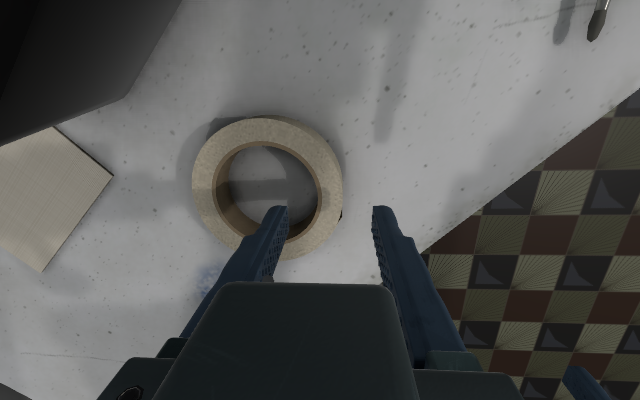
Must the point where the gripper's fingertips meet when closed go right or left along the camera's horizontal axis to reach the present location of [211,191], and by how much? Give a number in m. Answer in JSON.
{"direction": "left", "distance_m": 0.086}

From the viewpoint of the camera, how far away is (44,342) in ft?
1.056

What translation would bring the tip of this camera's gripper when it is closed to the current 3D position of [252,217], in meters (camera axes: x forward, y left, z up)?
(0.072, 0.064, -0.004)

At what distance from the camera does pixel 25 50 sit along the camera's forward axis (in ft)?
0.361

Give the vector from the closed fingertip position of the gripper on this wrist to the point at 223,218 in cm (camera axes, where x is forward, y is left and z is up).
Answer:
(4.6, 8.0, -0.3)

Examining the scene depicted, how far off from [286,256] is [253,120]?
10.7cm

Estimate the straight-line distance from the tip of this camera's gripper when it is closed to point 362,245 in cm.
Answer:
8.6

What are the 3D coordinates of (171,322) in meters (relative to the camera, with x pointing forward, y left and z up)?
(0.295, 0.157, -0.130)

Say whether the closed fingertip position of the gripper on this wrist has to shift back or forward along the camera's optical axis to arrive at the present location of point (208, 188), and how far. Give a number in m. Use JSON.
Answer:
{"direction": "forward", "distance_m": 0.037}

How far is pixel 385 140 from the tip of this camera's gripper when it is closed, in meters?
0.080

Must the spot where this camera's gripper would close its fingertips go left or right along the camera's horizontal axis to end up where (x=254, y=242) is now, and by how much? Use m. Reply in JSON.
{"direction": "left", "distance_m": 0.036}

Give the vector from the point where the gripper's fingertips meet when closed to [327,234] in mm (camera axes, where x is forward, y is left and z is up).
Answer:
(44, 0, -15)

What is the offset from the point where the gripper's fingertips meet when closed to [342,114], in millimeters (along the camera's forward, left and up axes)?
(34, -10, 73)

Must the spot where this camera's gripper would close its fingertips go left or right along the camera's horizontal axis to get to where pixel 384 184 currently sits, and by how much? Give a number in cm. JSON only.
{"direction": "right", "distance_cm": 4.5}

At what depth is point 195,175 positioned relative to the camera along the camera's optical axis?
0.663ft

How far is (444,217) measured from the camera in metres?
0.227

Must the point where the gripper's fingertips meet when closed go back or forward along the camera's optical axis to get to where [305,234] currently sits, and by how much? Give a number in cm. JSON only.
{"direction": "forward", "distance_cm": 4.6}

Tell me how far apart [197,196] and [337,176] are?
4.17 inches

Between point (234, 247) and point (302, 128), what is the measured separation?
109 mm

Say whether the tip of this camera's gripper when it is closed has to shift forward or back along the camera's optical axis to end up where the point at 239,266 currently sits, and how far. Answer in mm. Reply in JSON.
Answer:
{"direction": "back", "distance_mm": 60}
